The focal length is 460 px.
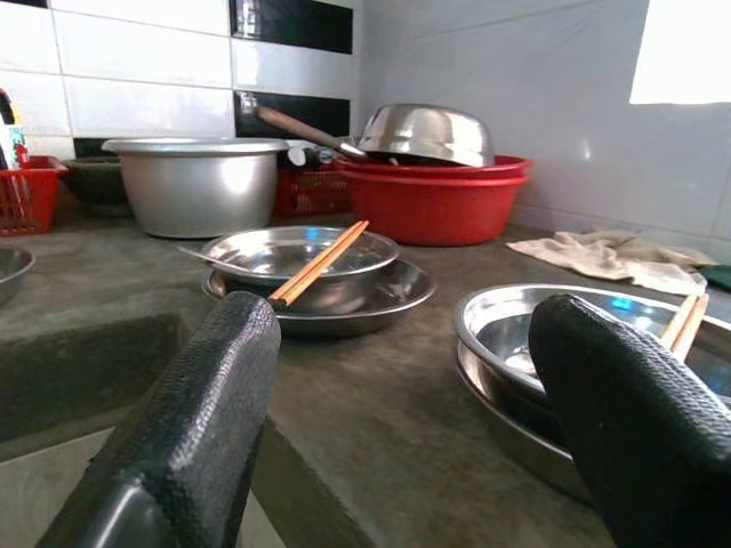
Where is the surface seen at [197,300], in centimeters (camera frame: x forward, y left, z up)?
(39.1, 14.5, -2.9)

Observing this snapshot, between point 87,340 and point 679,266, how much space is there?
1.933 ft

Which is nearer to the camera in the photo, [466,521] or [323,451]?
[466,521]

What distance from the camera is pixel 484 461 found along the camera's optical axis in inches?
8.28

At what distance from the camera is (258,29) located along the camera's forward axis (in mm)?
874

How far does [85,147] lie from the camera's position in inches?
30.19

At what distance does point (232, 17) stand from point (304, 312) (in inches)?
29.51

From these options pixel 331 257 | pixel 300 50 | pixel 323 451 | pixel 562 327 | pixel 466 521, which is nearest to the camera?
pixel 562 327

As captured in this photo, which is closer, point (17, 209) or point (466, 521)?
point (466, 521)

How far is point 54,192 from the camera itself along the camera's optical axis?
22.97 inches

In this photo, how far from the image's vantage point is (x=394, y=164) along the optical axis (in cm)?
57.1

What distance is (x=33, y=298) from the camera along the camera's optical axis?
386mm

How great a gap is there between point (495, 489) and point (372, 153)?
468mm

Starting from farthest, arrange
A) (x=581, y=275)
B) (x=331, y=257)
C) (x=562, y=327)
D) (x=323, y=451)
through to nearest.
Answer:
(x=581, y=275) > (x=331, y=257) > (x=323, y=451) > (x=562, y=327)

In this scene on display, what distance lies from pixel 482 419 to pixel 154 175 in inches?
18.85

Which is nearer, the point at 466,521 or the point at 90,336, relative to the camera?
the point at 466,521

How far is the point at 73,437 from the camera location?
353 mm

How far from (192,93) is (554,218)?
667 millimetres

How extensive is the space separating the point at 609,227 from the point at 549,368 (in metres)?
0.635

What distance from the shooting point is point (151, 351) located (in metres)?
0.368

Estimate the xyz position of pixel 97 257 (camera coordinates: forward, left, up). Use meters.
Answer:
(0.504, 0.297, 0.010)

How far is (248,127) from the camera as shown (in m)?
0.907

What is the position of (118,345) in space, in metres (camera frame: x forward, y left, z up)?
(0.353, 0.192, -0.061)
